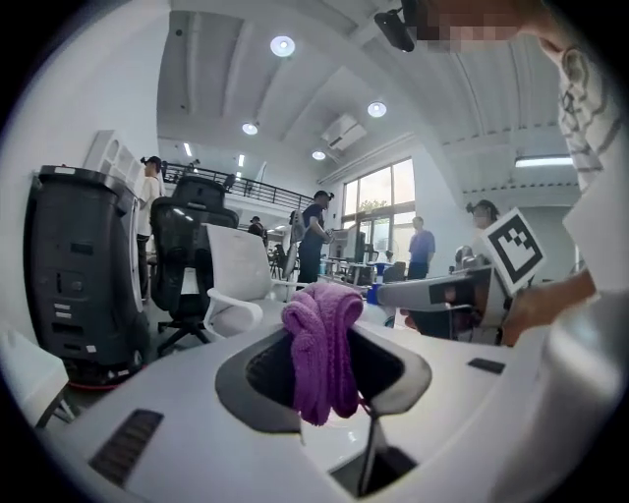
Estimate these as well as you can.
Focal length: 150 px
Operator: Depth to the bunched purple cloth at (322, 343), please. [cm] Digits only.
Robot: 7.6
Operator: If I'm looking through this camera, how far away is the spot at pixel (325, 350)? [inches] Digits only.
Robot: 3.0
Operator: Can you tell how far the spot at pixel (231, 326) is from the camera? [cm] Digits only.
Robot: 56.0
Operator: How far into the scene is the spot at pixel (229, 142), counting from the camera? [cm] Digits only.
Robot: 457.7
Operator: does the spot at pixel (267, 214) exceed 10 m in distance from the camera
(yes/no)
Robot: No
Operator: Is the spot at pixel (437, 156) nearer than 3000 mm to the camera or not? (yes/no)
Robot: Yes
